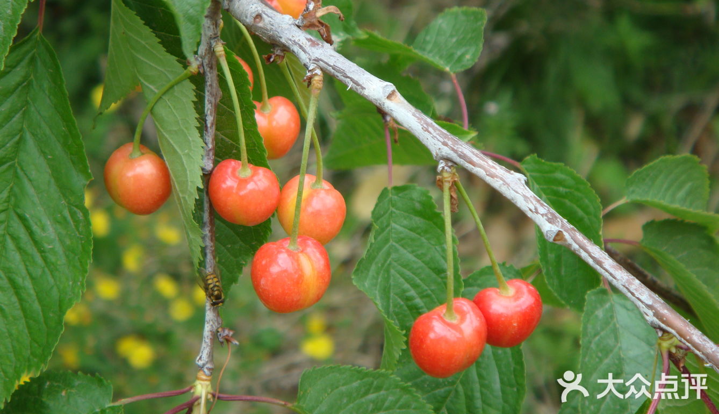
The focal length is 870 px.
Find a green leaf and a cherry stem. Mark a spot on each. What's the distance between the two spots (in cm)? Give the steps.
Green leaf: pixel (405, 258), depth ≈ 24.3 cm
Cherry stem: pixel (306, 154), depth ≈ 21.1 cm
Offset across the image ≈ 3.8 cm
Depth offset = 24.3 - 21.1 = 3.2 cm
Straight-line distance = sqrt(offset across the image^2 + depth offset^2) = sqrt(3.8^2 + 3.2^2) = 5.0 cm
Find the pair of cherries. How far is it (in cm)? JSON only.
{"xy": [474, 327], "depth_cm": 22.0}
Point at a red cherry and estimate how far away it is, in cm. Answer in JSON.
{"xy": [448, 339], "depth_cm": 21.6}
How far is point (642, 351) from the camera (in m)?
0.24
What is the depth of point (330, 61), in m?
0.22
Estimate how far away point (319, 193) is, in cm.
22.5
